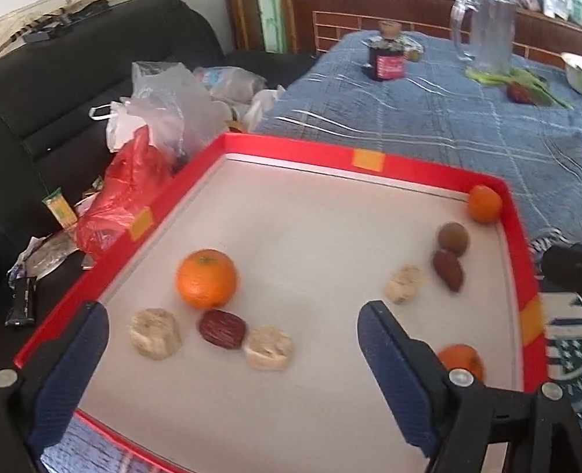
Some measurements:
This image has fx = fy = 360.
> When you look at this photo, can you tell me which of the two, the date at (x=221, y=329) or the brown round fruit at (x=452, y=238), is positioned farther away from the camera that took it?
the brown round fruit
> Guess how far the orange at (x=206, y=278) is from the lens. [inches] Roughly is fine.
about 7 in
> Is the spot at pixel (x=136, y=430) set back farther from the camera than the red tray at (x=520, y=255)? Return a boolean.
false
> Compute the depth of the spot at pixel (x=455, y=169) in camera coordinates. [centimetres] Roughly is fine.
about 27 cm
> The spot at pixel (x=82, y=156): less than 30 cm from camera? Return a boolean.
false
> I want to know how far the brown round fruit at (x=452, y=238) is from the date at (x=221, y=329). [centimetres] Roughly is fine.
about 16 cm
